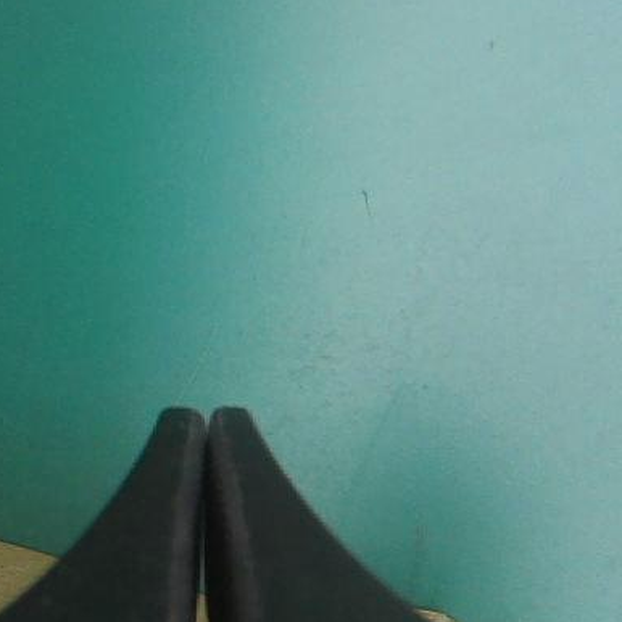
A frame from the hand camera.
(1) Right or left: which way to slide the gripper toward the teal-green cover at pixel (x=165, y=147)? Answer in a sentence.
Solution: Aligning the TCP with the teal-green cover at pixel (x=165, y=147) requires a shift to the left.
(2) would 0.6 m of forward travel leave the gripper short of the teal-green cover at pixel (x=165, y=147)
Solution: no
